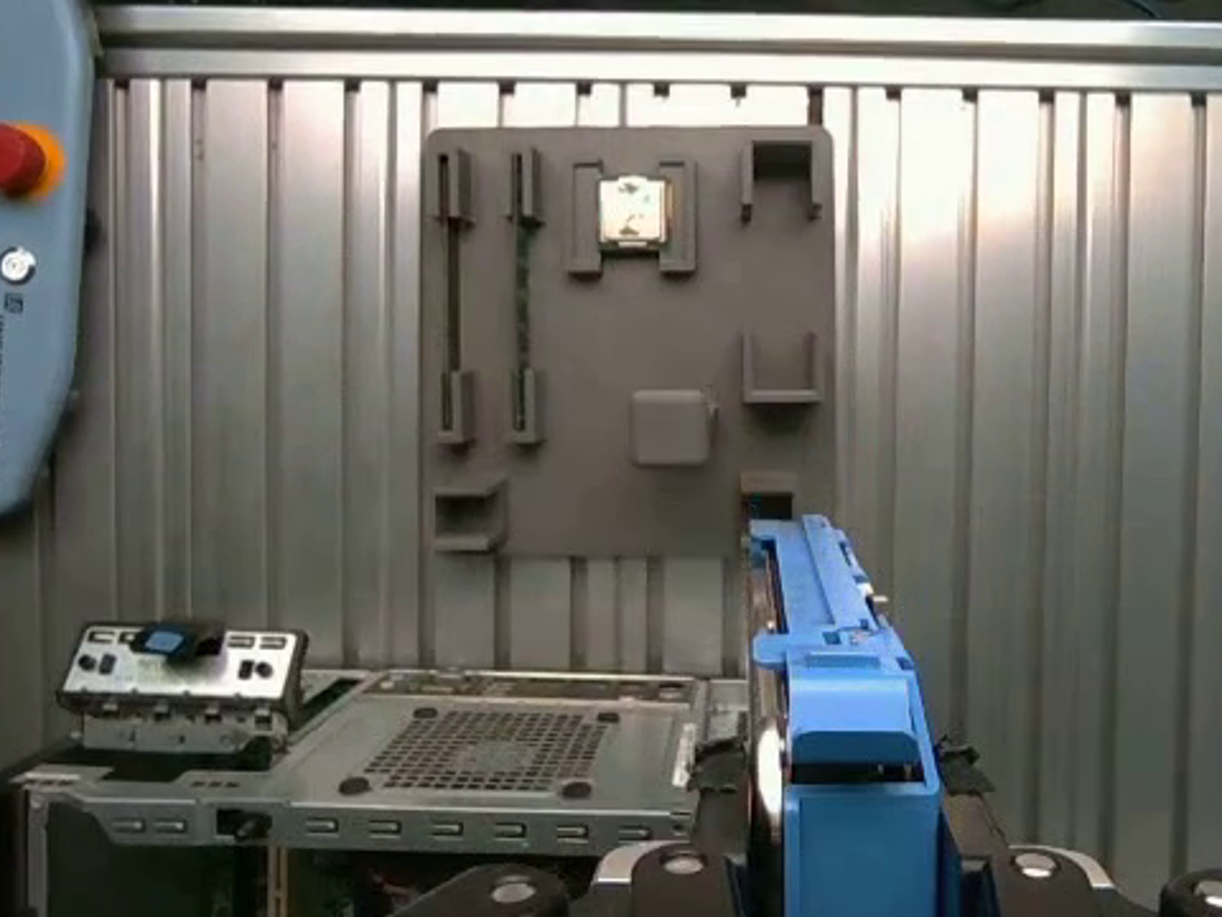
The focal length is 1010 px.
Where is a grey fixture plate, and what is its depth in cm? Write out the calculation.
Location: (627, 342)
Edge pixels: (626, 128), (626, 559)
Size in pixels = 559 − 128 = 431 px
Physical size ≈ 21.8 cm
Depth = focal length × physical size ÷ size in pixels = 1010 × 21.8 ÷ 431 = 51.1 cm
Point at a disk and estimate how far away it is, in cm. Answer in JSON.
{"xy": [826, 661], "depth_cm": 15.0}
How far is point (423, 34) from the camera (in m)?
0.514
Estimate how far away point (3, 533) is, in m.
0.516
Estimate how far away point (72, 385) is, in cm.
51.3
